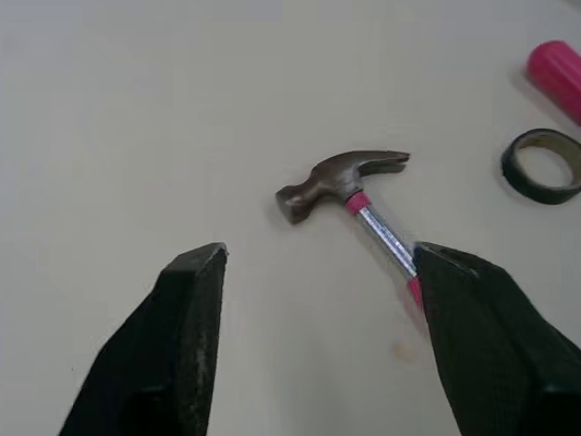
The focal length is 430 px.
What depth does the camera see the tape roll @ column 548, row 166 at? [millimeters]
241mm
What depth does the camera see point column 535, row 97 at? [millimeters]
258mm
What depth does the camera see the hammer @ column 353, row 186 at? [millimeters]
230mm
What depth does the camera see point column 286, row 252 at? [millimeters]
232mm
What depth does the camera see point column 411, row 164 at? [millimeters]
247mm
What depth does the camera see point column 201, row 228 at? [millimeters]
239mm
